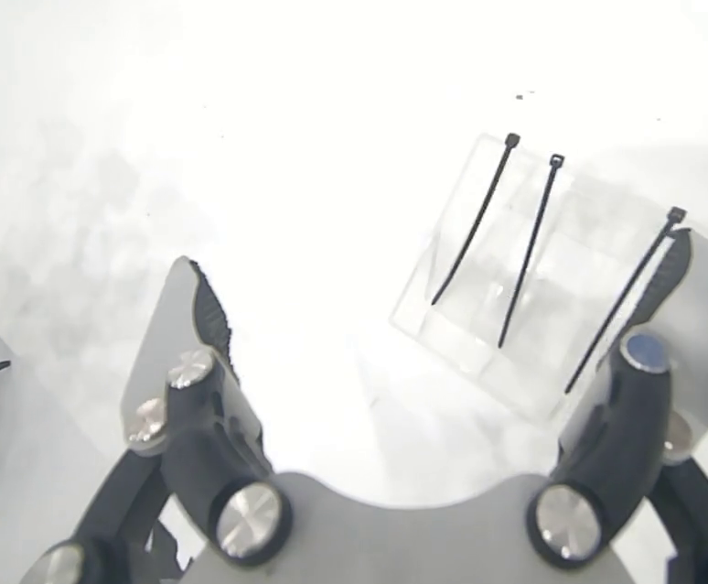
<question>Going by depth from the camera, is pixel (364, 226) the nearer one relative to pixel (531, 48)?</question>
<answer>no</answer>
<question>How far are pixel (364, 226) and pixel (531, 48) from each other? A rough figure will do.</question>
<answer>about 13 cm</answer>
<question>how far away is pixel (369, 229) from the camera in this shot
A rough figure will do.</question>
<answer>about 24 cm</answer>
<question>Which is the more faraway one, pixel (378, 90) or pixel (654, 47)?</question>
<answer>pixel (378, 90)</answer>
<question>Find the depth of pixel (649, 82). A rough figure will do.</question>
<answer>about 14 cm</answer>
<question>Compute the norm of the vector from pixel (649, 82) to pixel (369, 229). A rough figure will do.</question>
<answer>about 16 cm</answer>
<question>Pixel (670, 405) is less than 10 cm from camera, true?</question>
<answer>yes</answer>
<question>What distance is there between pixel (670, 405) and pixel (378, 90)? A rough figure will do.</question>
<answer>about 21 cm</answer>
